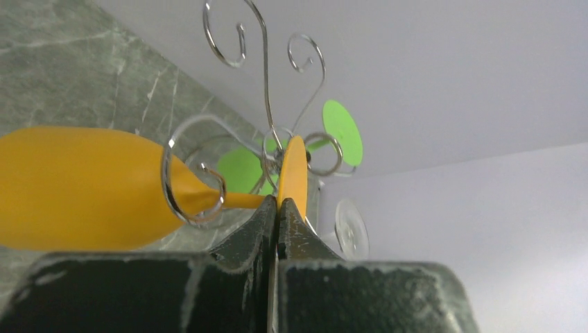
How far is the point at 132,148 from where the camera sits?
153 mm

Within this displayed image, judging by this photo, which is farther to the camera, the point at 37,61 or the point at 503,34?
the point at 503,34

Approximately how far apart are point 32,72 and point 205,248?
36.5cm

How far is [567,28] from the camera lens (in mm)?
445

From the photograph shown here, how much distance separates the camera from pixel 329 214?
98.8 cm

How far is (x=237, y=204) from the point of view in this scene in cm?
15.7

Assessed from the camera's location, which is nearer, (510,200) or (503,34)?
(503,34)

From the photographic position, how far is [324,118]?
0.297 metres

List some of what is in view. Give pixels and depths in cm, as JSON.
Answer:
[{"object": "orange bowl", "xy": [70, 188], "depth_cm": 13.5}]

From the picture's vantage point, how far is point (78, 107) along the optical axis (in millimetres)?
411

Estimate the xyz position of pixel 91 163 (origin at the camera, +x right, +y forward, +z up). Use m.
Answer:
(-0.096, 0.141, 0.002)

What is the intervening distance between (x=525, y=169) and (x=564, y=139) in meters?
0.102

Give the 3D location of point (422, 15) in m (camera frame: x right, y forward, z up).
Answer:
(0.195, 0.447, 0.230)

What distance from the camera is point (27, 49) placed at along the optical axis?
1.227ft

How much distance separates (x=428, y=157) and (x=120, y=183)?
811mm

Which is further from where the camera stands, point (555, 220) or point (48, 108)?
point (555, 220)

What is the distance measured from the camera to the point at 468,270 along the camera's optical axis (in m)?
0.713
